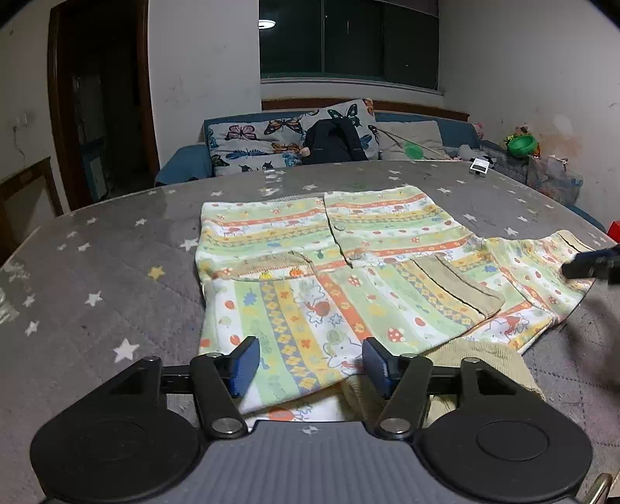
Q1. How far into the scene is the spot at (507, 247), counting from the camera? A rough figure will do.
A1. roughly 11 inches

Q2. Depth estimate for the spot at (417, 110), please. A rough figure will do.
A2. roughly 92 inches

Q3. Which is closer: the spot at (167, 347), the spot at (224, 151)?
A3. the spot at (167, 347)

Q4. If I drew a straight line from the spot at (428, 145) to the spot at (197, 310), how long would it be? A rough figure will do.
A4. roughly 87 inches

